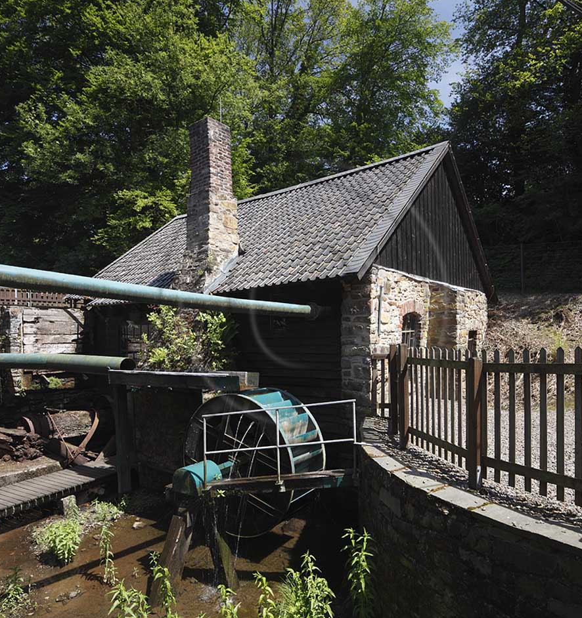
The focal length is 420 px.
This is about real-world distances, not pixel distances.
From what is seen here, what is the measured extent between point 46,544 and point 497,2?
25.7 meters

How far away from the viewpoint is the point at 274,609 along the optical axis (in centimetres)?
430

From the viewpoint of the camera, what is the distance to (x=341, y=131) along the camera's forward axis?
20460mm

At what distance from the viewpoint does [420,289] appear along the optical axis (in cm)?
875

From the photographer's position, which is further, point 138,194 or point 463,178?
point 463,178

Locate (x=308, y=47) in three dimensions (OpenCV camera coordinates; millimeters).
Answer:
(973, -14414, 22934)

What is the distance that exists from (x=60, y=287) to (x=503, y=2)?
23454 millimetres

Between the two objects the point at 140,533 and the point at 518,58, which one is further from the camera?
the point at 518,58

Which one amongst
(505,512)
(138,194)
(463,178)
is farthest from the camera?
(463,178)

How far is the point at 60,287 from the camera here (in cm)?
345

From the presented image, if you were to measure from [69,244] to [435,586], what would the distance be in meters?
19.5

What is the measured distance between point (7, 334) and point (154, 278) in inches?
163

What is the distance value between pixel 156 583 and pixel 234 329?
454 centimetres

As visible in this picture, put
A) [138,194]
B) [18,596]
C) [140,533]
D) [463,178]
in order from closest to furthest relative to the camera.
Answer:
[18,596] → [140,533] → [138,194] → [463,178]

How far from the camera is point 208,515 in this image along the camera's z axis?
6.40 meters

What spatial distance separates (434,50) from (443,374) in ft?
71.7

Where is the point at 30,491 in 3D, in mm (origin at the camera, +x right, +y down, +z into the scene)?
(-4747, 3337, 7724)

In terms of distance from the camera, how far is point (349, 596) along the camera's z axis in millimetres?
5013

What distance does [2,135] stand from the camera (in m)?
17.0

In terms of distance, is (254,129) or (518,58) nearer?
(518,58)

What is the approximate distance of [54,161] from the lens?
51.5 feet

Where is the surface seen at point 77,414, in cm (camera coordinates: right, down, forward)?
(-510, 253, 1009)

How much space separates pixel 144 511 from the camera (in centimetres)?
789
